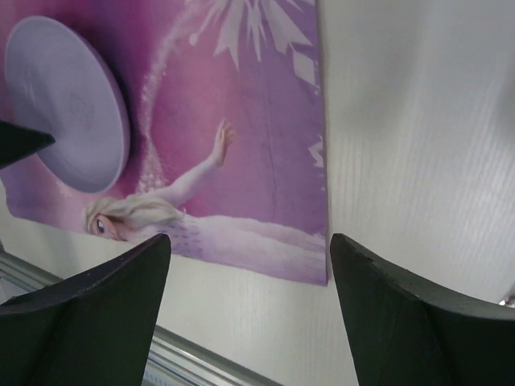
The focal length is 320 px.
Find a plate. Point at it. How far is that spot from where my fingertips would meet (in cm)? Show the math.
Where the fingertips would meet: at (249, 238), depth ≈ 14.9 cm
Plate: at (63, 88), depth ≈ 37.3 cm
Ahead = object depth − fingertip depth = 37.3 − 14.9 = 22.4 cm
Right of the fingertips ≈ -22.9 cm
Down from the fingertips ≈ -14.8 cm
Distance = √(ahead² + right² + down²) = √(22.4² + (-22.9)² + (-14.8)²) = 35.3 cm
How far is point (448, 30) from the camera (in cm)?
19.2
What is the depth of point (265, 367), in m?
0.41
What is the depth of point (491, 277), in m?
0.24
